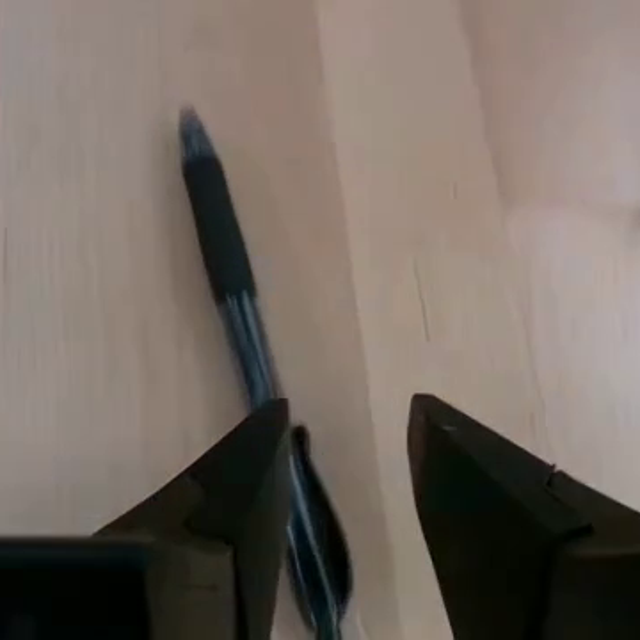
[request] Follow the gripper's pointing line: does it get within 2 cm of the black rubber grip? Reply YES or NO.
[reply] NO
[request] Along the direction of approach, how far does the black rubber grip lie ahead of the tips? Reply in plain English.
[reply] About 5.1 cm.
